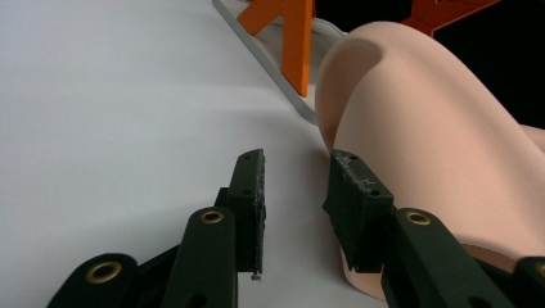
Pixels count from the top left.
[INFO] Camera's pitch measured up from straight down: 51 deg
